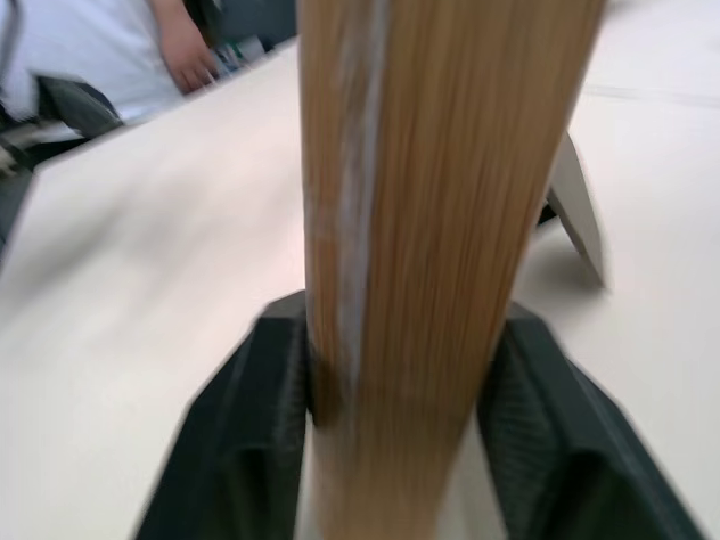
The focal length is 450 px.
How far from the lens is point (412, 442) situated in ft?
0.248

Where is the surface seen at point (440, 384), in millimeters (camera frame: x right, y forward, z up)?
(12, 69, -18)

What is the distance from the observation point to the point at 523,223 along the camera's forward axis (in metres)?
0.060

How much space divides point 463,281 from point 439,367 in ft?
0.047

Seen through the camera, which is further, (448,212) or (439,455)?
(439,455)

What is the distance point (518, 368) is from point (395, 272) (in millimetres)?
23

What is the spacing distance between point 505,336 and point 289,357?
33 mm

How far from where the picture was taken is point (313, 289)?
67 mm

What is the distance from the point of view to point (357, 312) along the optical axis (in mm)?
61

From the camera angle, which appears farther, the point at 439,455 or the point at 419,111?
the point at 439,455

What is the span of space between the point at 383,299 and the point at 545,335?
1.12 inches

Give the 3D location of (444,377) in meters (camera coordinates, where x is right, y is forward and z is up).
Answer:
(0.013, 0.068, -0.016)

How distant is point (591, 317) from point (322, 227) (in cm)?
12.2

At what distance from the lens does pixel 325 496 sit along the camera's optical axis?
8.9cm

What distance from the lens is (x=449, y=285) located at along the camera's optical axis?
0.200 ft

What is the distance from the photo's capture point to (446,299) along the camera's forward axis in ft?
0.202

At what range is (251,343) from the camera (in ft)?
0.217

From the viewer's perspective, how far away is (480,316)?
64 millimetres

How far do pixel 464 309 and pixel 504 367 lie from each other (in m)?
0.013

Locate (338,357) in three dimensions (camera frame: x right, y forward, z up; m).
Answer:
(-0.003, 0.067, -0.013)
